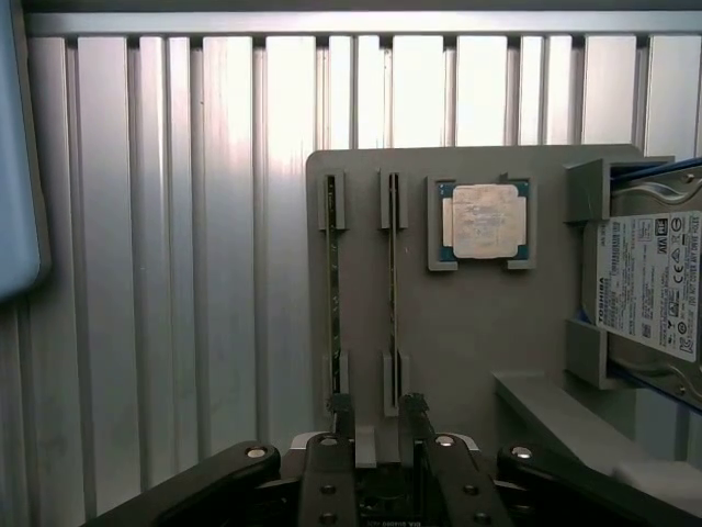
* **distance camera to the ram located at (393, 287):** 26.1cm.
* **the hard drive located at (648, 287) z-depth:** 20.1cm.
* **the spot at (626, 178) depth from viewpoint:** 22.3cm.
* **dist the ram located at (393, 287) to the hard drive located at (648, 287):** 12.9cm.
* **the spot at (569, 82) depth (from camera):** 27.0cm.
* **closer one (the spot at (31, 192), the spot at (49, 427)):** The spot at (31, 192).
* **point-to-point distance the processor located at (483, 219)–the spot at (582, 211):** 5.7cm.
